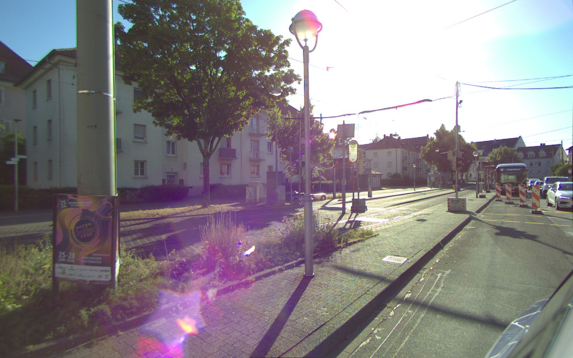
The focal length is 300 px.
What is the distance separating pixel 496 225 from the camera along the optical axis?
953cm

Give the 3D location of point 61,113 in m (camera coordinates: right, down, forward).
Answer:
(-15.35, -4.15, 20.55)

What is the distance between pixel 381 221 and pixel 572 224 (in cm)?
602

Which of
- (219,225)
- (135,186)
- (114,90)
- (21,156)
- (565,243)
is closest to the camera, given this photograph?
(114,90)

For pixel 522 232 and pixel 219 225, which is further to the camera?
pixel 219 225

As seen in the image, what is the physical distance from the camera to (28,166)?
85.3 feet

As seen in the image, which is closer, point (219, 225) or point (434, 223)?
point (434, 223)

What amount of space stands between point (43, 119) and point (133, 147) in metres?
6.85

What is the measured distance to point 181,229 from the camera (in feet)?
32.0

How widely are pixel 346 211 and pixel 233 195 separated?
14652 mm

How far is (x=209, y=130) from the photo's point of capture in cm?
1635

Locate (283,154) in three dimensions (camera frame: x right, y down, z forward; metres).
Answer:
(0.11, -1.67, 24.76)

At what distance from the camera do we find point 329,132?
75.8 ft

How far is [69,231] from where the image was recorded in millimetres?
9660

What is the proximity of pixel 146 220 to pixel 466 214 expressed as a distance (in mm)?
12764

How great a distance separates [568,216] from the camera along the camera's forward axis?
38.2 ft

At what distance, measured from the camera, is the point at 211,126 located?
18023 millimetres

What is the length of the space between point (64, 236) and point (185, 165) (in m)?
20.2

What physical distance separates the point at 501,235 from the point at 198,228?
8.87 meters

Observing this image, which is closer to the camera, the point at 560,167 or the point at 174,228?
the point at 174,228

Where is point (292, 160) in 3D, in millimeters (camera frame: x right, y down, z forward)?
(699, -1124, 22257)

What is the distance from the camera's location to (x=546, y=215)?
12170mm

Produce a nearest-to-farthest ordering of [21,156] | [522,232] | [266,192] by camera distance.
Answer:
[522,232] → [266,192] → [21,156]
